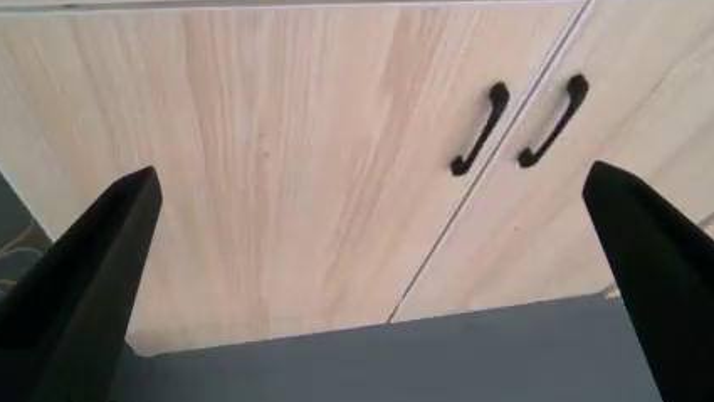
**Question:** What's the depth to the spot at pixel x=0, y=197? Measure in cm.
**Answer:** 108 cm

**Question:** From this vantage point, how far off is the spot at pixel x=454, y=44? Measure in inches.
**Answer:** 18 in

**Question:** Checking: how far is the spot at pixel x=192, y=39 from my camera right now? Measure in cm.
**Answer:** 38 cm

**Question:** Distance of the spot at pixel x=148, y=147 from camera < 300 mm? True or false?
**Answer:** False

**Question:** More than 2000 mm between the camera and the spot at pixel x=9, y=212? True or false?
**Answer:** False

